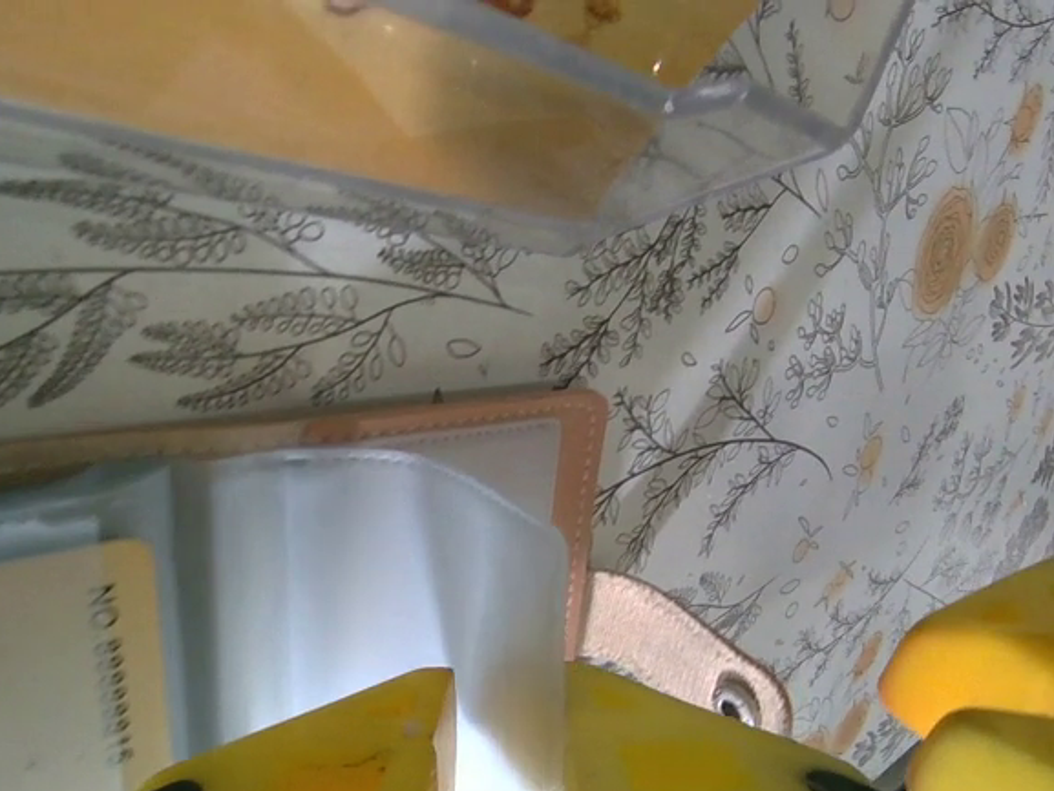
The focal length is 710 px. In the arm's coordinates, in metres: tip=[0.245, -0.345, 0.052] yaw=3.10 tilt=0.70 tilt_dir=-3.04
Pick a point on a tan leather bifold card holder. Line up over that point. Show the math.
Tan leather bifold card holder: pixel (581, 512)
Going straight down, the gripper lands at: (413, 627)
Offset right in the image ≈ 0.042 m
Offset up in the image ≈ 0.004 m
Image right, in the arm's axes = (cos(yaw), sin(yaw)) = (cos(3.10), sin(3.10)) = (-0.999, 0.042)
Image up, in the arm's axes = (-sin(yaw), cos(yaw)) = (-0.042, -0.999)
Move = offset right · image right + offset up · image up = 0.042 · (-0.999, 0.042) + 0.004 · (-0.042, -0.999) = (-0.042, -0.002) m
Target = tip + move = (0.245, -0.345) + (-0.042, -0.002) = (0.203, -0.347) m
Length of the move = √((-0.042)² + (-0.002)²) = 0.042 m
Lined up to begin with (within 0.02 m)? 0.042 ≥ 0.02, so no
